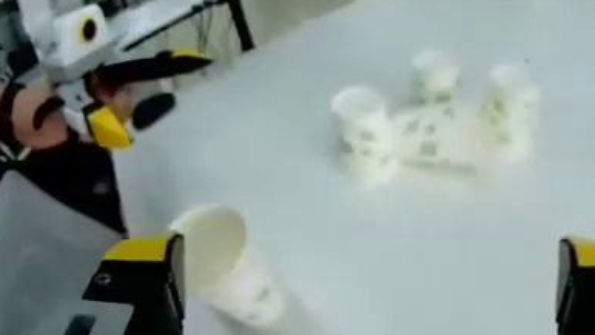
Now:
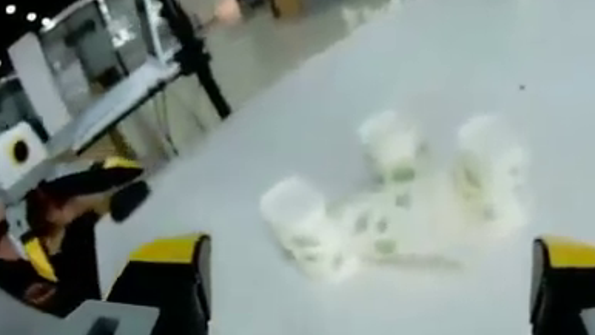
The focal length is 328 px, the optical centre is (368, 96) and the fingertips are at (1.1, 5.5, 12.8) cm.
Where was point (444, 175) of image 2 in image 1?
[477, 102]
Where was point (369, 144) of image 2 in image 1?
[421, 70]
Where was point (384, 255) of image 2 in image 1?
[424, 158]
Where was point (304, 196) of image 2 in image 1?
[371, 99]
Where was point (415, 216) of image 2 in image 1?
[457, 126]
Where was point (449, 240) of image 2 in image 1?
[476, 152]
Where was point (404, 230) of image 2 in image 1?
[447, 135]
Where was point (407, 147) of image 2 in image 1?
[450, 78]
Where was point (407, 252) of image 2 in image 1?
[444, 157]
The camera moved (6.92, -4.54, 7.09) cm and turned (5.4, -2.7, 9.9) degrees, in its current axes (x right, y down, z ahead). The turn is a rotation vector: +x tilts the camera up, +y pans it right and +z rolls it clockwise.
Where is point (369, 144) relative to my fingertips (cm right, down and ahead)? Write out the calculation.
In image 1: (421, 70)
Lens distortion: small
With the camera's turn undone = (421, 70) rotated by (-5.4, 2.7, -9.9) degrees = (434, 91)
Disparity in x = 434 - 369 = 65 px
Pixels from centre = 434 - 368 = 66 px
Depth = (focal length * move right - pixels from centre * move ahead) / disparity = (328 * 6.92 - 66 * 7.09) / 65 = (2269.76 - 467.94) / 65 = 1801.82 / 65 = 27.7 cm
Right of the camera = (x - centre x) * depth / focal length = (369 - 368) * 27.7 / 328 = 0.1 cm
Down from the camera = (y - centre y) * depth / focal length = (144 - 96) * 27.7 / 328 = 4.1 cm
From the fingertips = (right, down, depth) - fingertips = (0.1, 4.1, 27.7) - (1.1, 5.5, 12.8) = (-1.0, -1.4, 14.9) cm
If I closed now, would that point be between the fingertips? no
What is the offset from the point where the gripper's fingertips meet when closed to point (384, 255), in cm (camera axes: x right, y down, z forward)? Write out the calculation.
In image 1: (424, 158)
Lens distortion: too large to triangulate
Estimated depth ≈ 23.1 cm
Right of the camera ≈ 1.2 cm
Down from the camera ≈ 12.2 cm
From the fingertips = (right, down, depth) - fingertips = (1.2, 12.2, 23.1) - (1.1, 5.5, 12.8) = (0.1, 6.7, 10.3) cm
If I closed now, would that point be between the fingertips? no
